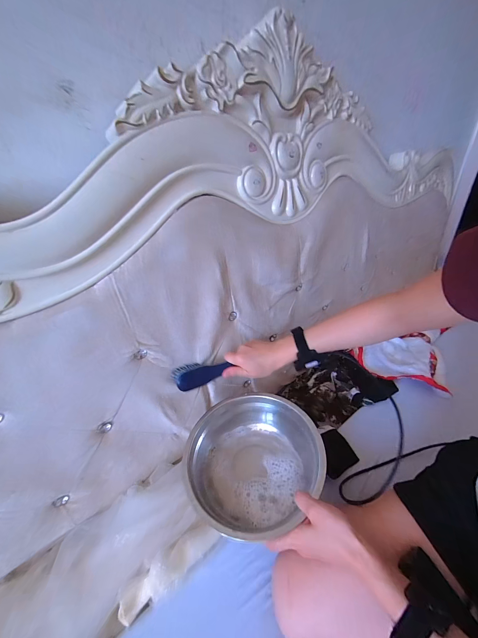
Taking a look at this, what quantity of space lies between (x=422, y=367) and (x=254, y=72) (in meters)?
0.783

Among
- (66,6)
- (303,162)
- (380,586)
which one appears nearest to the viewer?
(380,586)

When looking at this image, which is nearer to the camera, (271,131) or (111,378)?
(111,378)

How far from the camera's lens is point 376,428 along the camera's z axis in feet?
1.965

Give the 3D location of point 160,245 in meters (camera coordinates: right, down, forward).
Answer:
(-0.129, -0.120, 0.418)

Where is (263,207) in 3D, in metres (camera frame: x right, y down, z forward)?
(0.053, -0.239, 0.544)

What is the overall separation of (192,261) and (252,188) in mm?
206

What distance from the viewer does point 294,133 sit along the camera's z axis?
0.550 m

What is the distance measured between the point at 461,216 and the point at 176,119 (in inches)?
75.66

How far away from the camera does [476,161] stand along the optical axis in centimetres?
151.5

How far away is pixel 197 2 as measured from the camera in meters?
0.422

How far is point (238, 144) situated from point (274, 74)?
0.144m

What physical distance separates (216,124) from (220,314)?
33.7 cm

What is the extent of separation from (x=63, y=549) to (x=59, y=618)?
0.080 metres

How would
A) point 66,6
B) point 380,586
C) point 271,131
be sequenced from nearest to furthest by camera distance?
point 380,586 < point 66,6 < point 271,131

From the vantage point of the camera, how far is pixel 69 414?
39.9 centimetres

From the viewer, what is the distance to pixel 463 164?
1.540m

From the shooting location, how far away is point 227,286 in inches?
20.15

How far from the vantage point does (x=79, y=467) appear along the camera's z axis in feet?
1.381

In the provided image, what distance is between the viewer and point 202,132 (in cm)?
43.3

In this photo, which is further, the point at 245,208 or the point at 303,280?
the point at 303,280

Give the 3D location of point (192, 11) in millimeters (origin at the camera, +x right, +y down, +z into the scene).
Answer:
(-78, -511, 423)

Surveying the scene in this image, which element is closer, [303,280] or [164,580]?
[164,580]
